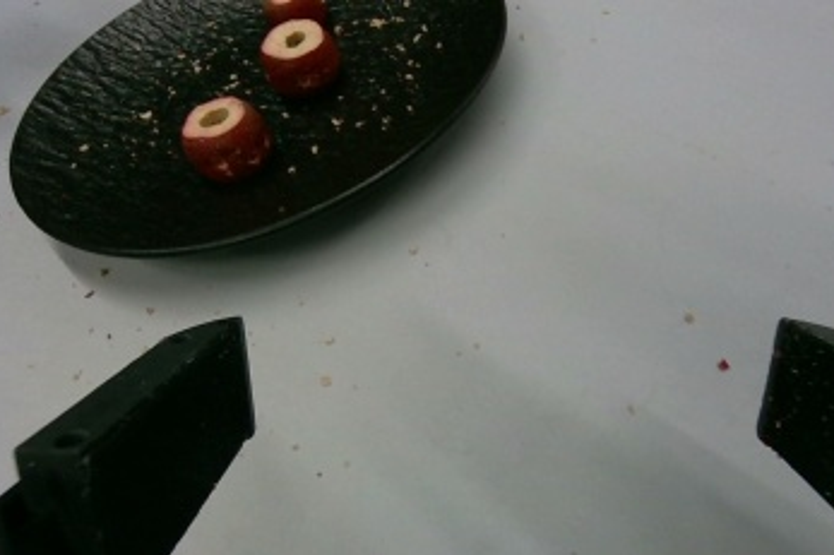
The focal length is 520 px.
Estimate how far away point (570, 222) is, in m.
0.167
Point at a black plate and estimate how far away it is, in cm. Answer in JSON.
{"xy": [111, 193], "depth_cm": 19.5}
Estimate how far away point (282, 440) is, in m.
0.143
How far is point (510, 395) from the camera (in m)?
0.139
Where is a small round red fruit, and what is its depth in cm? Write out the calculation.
Pixel: (224, 133)
Endpoints: (207, 102), (245, 177)
Size in the image = √((245 - 207)² + (177 - 102)²) = 84 px
True size ≈ 3.1 cm
Distance = focal length · true size / size in the image = 520 · 3.1 / 84 = 19.2 cm
